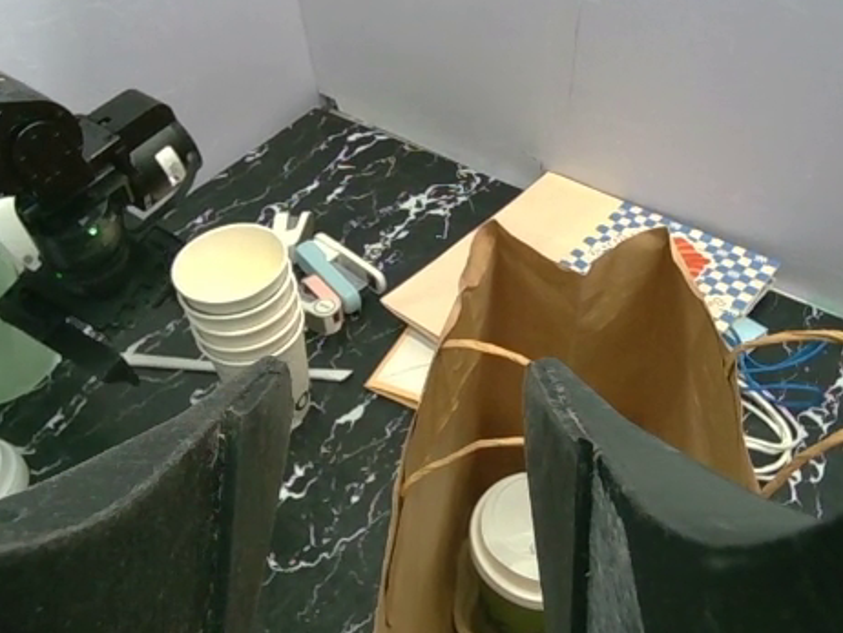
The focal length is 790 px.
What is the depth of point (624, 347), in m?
0.430
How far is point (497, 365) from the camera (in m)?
0.391
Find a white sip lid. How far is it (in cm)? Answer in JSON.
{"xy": [502, 549], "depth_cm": 47.2}
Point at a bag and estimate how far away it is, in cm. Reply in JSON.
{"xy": [615, 318], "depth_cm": 41.9}
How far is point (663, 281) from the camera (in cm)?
40.8
